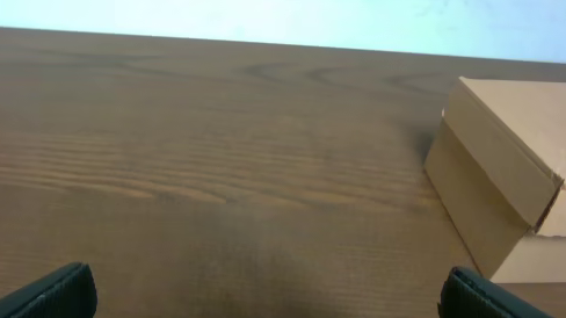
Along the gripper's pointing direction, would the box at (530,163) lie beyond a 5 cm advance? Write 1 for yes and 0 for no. 1
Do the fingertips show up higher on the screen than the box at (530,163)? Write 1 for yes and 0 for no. 0
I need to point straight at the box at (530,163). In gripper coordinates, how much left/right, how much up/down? Right: 16.2 cm / down: 3.3 cm
